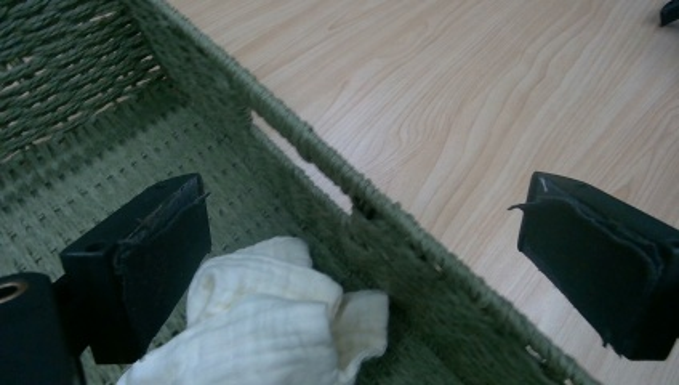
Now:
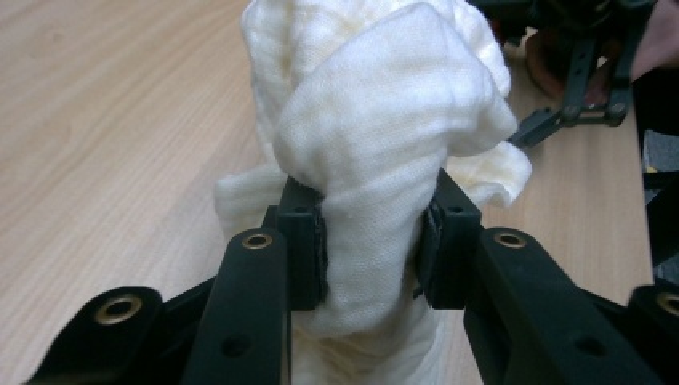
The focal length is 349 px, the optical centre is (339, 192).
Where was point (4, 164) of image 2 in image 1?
[399, 33]
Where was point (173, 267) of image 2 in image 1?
[488, 97]
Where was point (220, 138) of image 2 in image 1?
[509, 44]
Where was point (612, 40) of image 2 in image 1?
out of view
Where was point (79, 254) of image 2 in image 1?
[441, 80]
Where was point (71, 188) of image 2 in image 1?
[433, 51]
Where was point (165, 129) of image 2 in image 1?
[478, 33]
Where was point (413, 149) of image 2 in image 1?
out of view
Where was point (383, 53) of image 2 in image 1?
out of view
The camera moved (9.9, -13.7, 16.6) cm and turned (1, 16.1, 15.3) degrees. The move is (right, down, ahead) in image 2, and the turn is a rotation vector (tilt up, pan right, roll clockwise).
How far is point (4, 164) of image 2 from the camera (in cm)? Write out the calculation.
In image 1: (399, 33)
Lens distortion: small
With the camera's turn undone = (399, 33) rotated by (-1, -16.1, -15.3) degrees = (258, 42)
Shift in x = 258 - 4 = 254 px
Pixels from centre = 258 - 339 = -81 px
Depth = (focal length * move right - pixels from centre * move ahead) / shift = (349 * 9.9 - (-81) * 16.6) / 254 = (3455.1 - (-1344.6)) / 254 = 4799.7 / 254 = 18.9 cm
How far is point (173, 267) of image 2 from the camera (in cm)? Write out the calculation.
In image 1: (488, 97)
Lens distortion: small
With the camera's turn undone = (488, 97) rotated by (-1, -16.1, -15.3) degrees = (356, 88)
Shift in x = 356 - 173 = 183 px
Pixels from centre = 356 - 339 = 17 px
Depth = (focal length * move right - pixels from centre * move ahead) / shift = (349 * 9.9 - 17 * 16.6) / 183 = (3455.1 - 282.2) / 183 = 3172.9 / 183 = 17.3 cm
